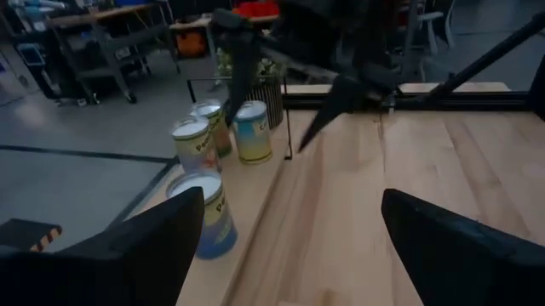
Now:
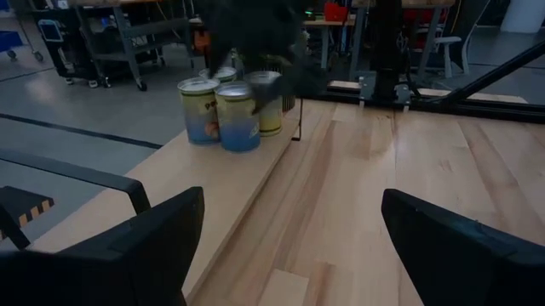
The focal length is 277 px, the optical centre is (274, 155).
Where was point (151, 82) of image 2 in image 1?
[139, 92]
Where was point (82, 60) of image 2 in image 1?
[67, 80]
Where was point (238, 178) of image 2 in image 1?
[236, 213]
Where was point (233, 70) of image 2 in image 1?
[219, 104]
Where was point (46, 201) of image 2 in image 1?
[54, 229]
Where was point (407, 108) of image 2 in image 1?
[392, 110]
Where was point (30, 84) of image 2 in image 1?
[18, 110]
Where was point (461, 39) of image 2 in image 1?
[443, 14]
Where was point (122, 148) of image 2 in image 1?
[120, 165]
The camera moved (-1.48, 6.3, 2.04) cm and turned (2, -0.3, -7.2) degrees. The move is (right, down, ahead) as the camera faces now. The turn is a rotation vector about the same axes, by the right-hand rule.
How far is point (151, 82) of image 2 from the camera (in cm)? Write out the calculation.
Match in image 1: (139, 92)
Lens distortion: small
With the camera's turn undone = (139, 92) rotated by (-2, 0.3, 7.2) degrees = (150, 86)
Shift in y = 86 − 82 = 4 px, too small to triangulate
Depth ≈ 374.4 cm
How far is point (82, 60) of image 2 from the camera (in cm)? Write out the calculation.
Match in image 1: (67, 80)
Lens distortion: small
With the camera's turn undone = (67, 80) rotated by (-2, 0.3, 7.2) degrees = (82, 66)
Shift in y = 66 − 60 = 6 px, too small to triangulate
Depth ≈ 359.3 cm
